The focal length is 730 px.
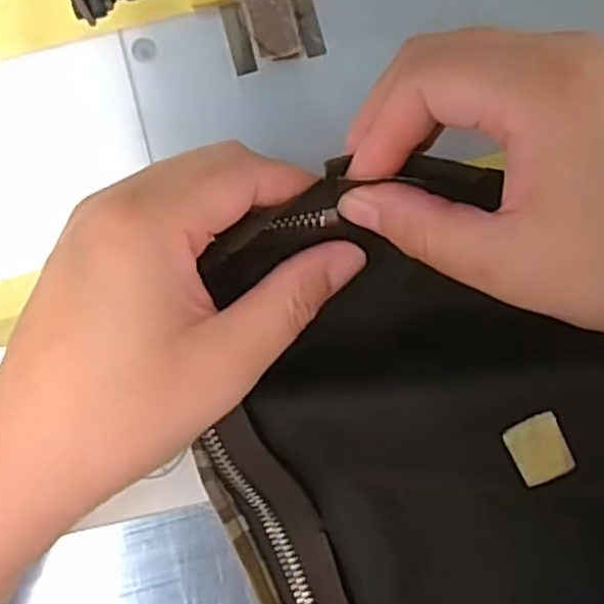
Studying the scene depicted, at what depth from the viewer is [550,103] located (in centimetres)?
17.3

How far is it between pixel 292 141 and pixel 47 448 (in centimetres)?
13.6

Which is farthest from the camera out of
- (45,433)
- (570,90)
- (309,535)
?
(309,535)

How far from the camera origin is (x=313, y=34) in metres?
0.262

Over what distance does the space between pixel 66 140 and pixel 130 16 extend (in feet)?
0.168

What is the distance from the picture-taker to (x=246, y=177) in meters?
0.204

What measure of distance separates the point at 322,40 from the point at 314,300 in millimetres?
108

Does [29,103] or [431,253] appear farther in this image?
[29,103]

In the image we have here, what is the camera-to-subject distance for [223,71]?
0.860ft

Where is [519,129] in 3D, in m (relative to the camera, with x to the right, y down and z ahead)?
(0.054, -0.044, 0.178)

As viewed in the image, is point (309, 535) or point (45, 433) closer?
point (45, 433)

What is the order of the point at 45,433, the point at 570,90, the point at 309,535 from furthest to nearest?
1. the point at 309,535
2. the point at 45,433
3. the point at 570,90

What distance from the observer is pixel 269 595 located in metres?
0.258

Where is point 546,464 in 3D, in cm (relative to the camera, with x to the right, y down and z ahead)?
(8.5, 5.6, 25.7)

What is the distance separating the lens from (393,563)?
0.262 m

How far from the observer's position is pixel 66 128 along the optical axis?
10.32 inches

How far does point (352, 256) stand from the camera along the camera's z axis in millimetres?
220

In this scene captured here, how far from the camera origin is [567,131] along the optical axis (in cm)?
17.4

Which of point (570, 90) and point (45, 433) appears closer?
point (570, 90)

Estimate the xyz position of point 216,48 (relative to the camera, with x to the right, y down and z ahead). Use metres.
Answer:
(-0.032, -0.094, 0.262)

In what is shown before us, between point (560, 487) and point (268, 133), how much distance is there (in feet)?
0.538

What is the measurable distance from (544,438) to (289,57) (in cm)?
16.0

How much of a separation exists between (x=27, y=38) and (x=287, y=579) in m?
0.215
